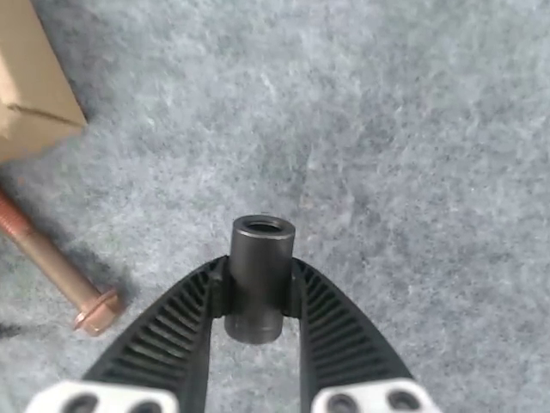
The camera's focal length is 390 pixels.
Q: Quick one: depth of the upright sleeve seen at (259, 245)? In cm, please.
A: 11.5
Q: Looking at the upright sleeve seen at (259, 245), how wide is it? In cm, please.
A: 1.9
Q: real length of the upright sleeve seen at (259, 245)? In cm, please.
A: 4.1
